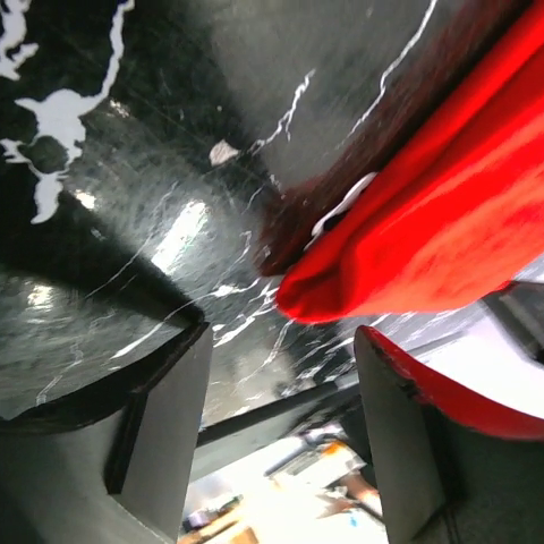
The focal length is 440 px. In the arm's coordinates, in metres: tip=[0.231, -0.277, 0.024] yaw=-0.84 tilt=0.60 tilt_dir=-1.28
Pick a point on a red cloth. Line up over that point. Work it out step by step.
Red cloth: pixel (535, 146)
Going straight down, the gripper lands at: (257, 297)
Gap right in the image ≈ 0.096 m
Gap up in the image ≈ 0.036 m
Image right, in the arm's axes = (cos(yaw), sin(yaw)) = (cos(-0.84), sin(-0.84)) = (0.667, -0.745)
Image up, in the arm's axes = (-sin(yaw), cos(yaw)) = (0.745, 0.667)
Move = gap right * image right + gap up * image up = 0.096 * (0.667, -0.745) + 0.036 * (0.745, 0.667) = (0.091, -0.048) m
New position = tip + move = (0.231, -0.277) + (0.091, -0.048) = (0.322, -0.325) m
Distance to move = sqrt(0.091^2 + (-0.048)^2) = 0.103 m
Lined up already (within 0.02 m)? 0.103 >= 0.02, so no
